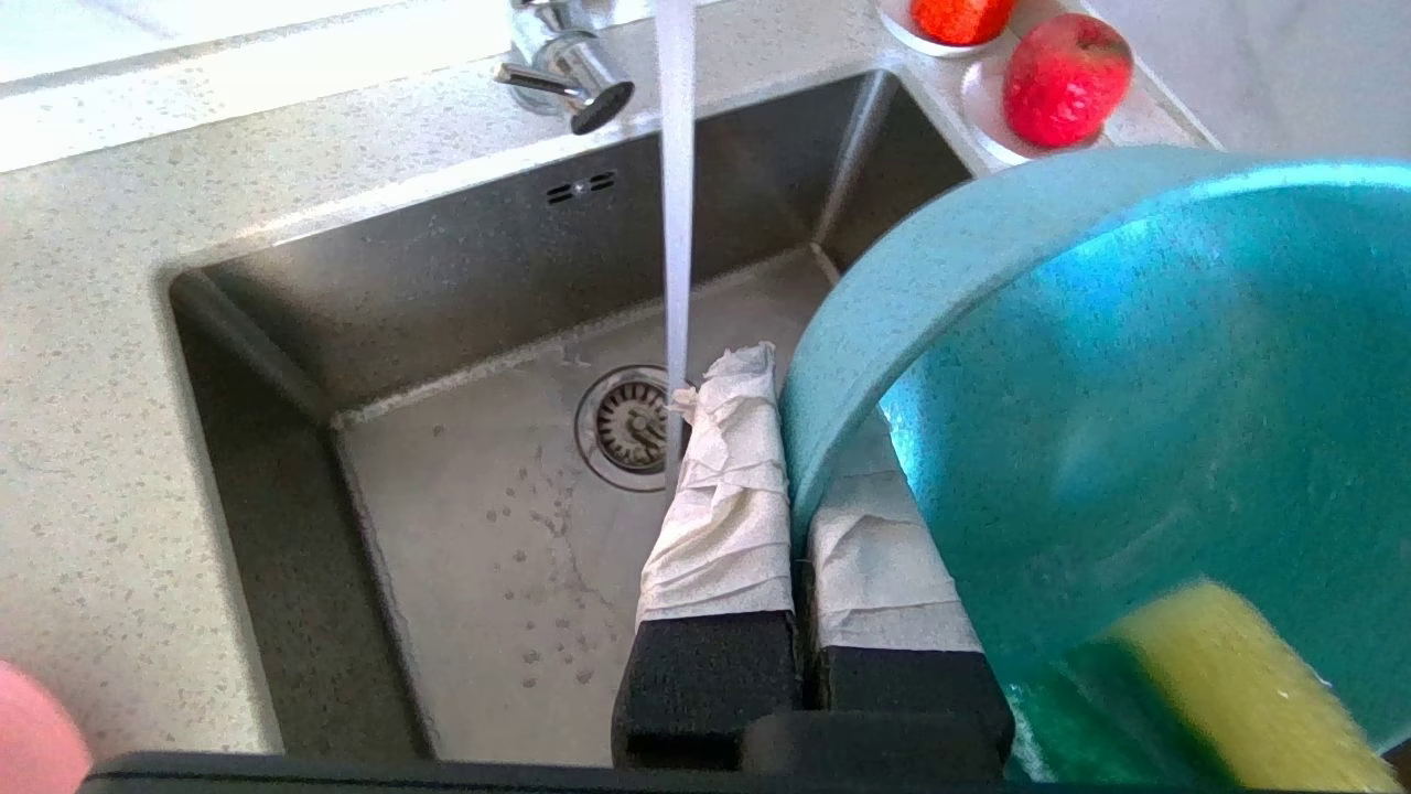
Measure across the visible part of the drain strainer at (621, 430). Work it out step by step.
Actual span ≈ 10.8 cm
Opposite edges: (621, 368), (621, 486)
Apparent span = 486 − 368 = 118 px
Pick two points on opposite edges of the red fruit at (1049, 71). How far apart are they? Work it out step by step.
Actual span ≈ 7.4 cm
Opposite edges: (1014, 51), (1113, 110)
Apparent span = √((1113 − 1014)² + (110 − 51)²) = 115 px
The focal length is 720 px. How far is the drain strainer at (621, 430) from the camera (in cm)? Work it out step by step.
Depth = focal length × actual span / apparent span = 720 × 10.8 / 118 = 65.9 cm
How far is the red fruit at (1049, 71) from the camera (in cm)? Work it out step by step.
Depth = focal length × actual span / apparent span = 720 × 7.4 / 115 = 46.3 cm
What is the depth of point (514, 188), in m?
0.471
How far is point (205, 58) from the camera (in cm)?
42.3
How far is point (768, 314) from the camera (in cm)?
67.7
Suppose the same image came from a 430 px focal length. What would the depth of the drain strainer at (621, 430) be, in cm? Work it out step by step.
Depth = focal length × actual span / apparent span = 430 × 10.8 / 118 = 39.4 cm
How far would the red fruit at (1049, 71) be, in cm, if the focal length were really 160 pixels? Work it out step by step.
Depth = focal length × actual span / apparent span = 160 × 7.4 / 115 = 10.3 cm
